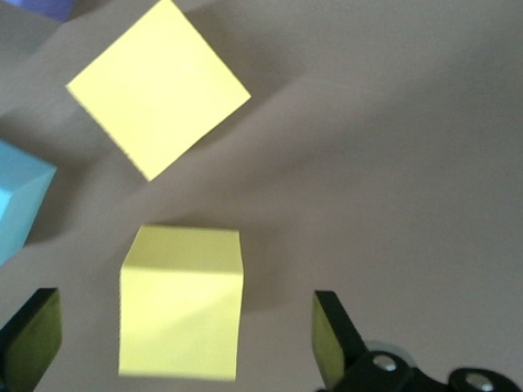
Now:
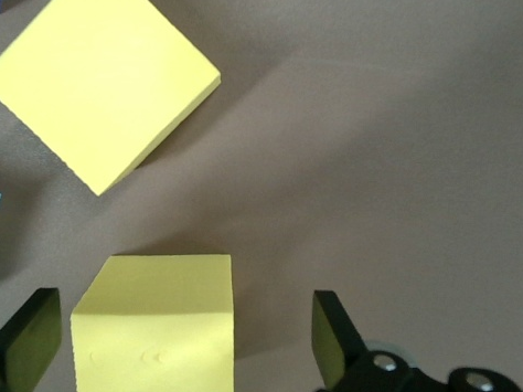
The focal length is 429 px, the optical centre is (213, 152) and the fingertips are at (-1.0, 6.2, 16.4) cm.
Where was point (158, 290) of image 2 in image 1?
[184, 254]
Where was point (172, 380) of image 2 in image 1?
[192, 325]
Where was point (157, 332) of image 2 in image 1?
[184, 285]
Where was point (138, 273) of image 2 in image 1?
[166, 239]
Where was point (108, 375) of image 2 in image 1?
[144, 316]
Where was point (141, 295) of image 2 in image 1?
[172, 257]
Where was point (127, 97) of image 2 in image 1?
[180, 110]
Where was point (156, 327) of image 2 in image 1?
[182, 281]
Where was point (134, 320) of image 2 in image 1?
[168, 275]
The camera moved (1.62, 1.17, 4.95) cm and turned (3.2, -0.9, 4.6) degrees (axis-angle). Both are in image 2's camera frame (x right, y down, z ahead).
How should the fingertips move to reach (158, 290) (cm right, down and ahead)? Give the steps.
In image 1: (184, 254)
Lens distortion: small
Corrected for the turn = (184, 254) rotated by (-3.2, 0.9, -4.6) degrees = (200, 281)
Shift in x = 200 − 158 = 42 px
Pixels from centre = 200 − 213 = -13 px
Depth = (focal length × move right − pixels from centre × move ahead) ÷ shift = (429 × 1.62 − (-13) × 4.95) ÷ 42 = (694.98 − (-64.35)) ÷ 42 = 759.33 ÷ 42 = 18.1 cm
Right of the camera = (x − centre x) × depth ÷ focal length = (158 − 213) × 18.1 ÷ 429 = -2.3 cm
Down from the camera = (y − centre y) × depth ÷ focal length = (290 − 152) × 18.1 ÷ 429 = 5.8 cm
Offset = (right, down, depth) − fingertips = (-2.3, 5.8, 18.1) − (-1.0, 6.2, 16.4) = (-1.3, -0.4, 1.7) cm
Between the fingers? no
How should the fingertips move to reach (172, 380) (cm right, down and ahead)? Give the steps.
In image 1: (192, 325)
Lens distortion: small
Corrected for the turn = (192, 325) rotated by (-3.2, 0.9, -4.6) degrees = (214, 354)
Shift in x = 214 − 172 = 42 px
Pixels from centre = 214 − 213 = 1 px
Depth = (focal length × move right − pixels from centre × move ahead) ÷ shift = (429 × 1.62 − 1 × 4.95) ÷ 42 = (694.98 − 4.95) ÷ 42 = 690.03 ÷ 42 = 16.4 cm
Right of the camera = (x − centre x) × depth ÷ focal length = (172 − 213) × 16.4 ÷ 429 = -1.6 cm
Down from the camera = (y − centre y) × depth ÷ focal length = (380 − 152) × 16.4 ÷ 429 = 8.7 cm
Offset = (right, down, depth) − fingertips = (-1.6, 8.7, 16.4) − (-1.0, 6.2, 16.4) = (-0.6, 2.5, 0.0) cm
Between the fingers? no
